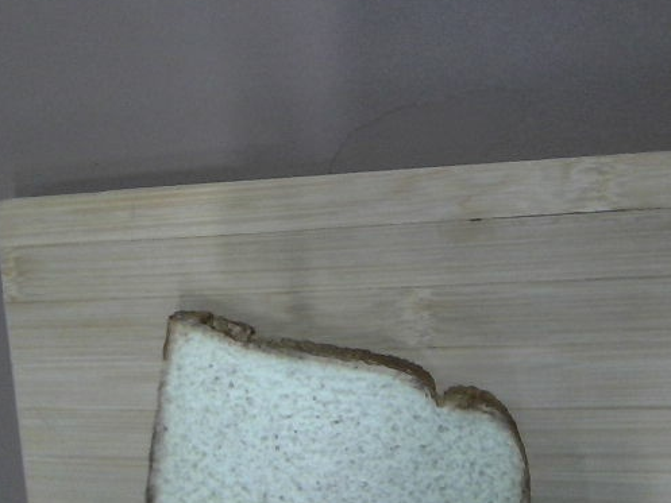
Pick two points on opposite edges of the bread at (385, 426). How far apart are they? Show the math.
True size ≈ 12.9 cm
Edge pixels: (155, 426), (515, 426)
Apparent size = 515 − 155 = 360 px
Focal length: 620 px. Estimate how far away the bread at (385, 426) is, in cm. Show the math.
Depth = focal length × true size ÷ apparent size = 620 × 12.9 ÷ 360 = 22.2 cm
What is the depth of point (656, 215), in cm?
20.7
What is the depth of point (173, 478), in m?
0.23
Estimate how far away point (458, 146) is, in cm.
23.3
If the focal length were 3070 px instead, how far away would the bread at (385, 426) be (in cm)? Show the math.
Depth = focal length × true size ÷ apparent size = 3070 × 12.9 ÷ 360 = 110.0 cm
